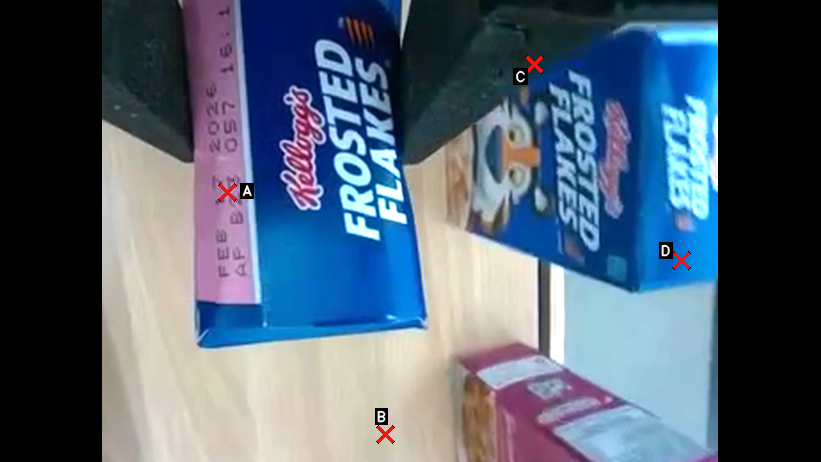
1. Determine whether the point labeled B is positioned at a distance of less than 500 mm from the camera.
yes
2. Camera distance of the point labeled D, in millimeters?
167
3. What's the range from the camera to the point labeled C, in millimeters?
70
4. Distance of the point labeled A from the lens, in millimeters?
91
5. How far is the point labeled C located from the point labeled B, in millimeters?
247
